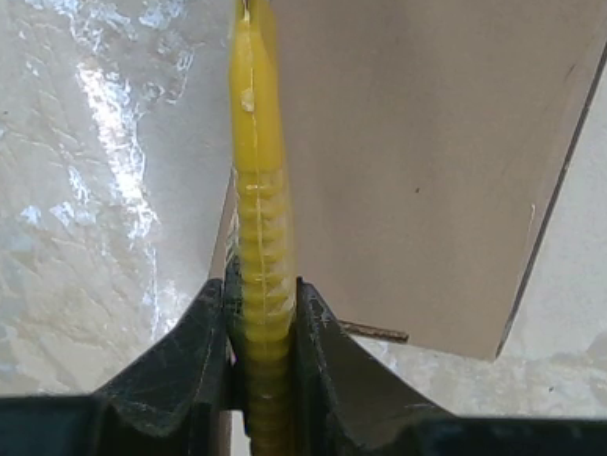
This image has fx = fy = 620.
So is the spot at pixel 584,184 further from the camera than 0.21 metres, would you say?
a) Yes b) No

a

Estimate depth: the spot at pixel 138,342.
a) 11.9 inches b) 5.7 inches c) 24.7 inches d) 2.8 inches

a

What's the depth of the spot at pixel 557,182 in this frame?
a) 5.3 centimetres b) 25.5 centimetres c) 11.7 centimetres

b

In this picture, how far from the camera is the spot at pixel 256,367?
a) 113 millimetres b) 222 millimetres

a

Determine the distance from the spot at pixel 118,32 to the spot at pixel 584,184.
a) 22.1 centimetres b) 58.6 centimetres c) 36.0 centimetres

a

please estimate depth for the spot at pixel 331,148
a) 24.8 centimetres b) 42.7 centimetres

a

